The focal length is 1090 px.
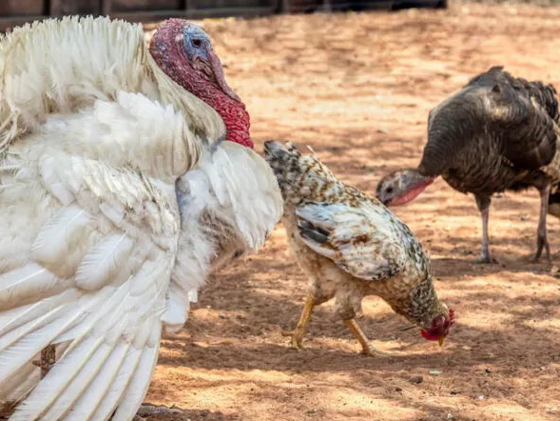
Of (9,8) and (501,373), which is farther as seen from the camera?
(9,8)

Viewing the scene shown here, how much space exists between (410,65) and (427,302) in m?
8.90

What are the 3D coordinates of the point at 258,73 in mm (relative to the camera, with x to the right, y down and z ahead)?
(-277, -1723, 13741)

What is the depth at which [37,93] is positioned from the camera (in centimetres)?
508

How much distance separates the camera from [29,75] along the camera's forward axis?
5.09 metres

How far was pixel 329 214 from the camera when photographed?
6116 millimetres

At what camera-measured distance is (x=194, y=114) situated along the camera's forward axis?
5.47 metres

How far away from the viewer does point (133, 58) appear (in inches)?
211

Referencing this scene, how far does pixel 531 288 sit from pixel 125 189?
3616 millimetres

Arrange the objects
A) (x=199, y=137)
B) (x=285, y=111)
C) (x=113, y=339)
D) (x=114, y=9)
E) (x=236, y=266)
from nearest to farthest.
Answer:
(x=113, y=339), (x=199, y=137), (x=236, y=266), (x=285, y=111), (x=114, y=9)

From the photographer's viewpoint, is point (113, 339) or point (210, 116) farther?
point (210, 116)

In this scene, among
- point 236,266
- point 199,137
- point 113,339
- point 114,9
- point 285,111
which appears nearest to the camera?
point 113,339

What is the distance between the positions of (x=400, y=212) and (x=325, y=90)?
172 inches

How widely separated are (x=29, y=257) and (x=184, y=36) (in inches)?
69.3

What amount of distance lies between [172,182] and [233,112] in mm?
800

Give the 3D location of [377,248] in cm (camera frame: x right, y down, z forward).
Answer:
(54, 21, 603)

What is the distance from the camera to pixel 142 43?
17.7ft

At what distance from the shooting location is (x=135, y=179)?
488cm

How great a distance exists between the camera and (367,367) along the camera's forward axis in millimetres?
6044

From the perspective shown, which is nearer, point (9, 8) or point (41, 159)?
point (41, 159)

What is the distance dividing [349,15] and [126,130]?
1275 centimetres

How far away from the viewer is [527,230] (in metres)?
8.83

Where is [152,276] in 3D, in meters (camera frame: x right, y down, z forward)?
(-0.56, 0.29, 4.77)
